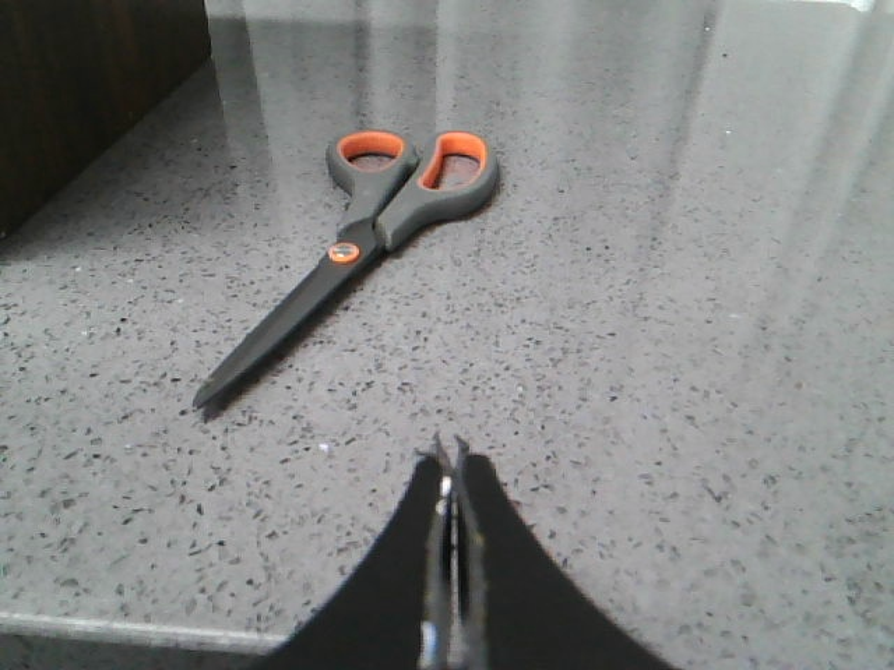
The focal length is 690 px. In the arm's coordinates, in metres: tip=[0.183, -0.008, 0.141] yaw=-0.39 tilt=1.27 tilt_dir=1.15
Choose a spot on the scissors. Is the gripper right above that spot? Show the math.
Scissors: pixel (365, 244)
Where the gripper would land: (442, 640)
Gap right in the picture ≈ -0.029 m
Gap up in the picture ≈ 0.139 m
Picture right, in the arm's axes = (cos(yaw), sin(yaw)) = (cos(-0.39), sin(-0.39)) = (0.925, -0.380)
Picture up, in the arm's axes = (-sin(yaw), cos(yaw)) = (0.380, 0.925)
Move = gap right * picture right + gap up * picture up = -0.029 * (0.925, -0.380) + 0.139 * (0.380, 0.925) = (0.026, 0.140) m
Goal = tip + move = (0.183, -0.008) + (0.026, 0.140) = (0.209, 0.132) m
Distance to move = sqrt(0.026^2 + 0.140^2) = 0.142 m
Lined up (within 0.02 m)? 0.142 >= 0.02, so no
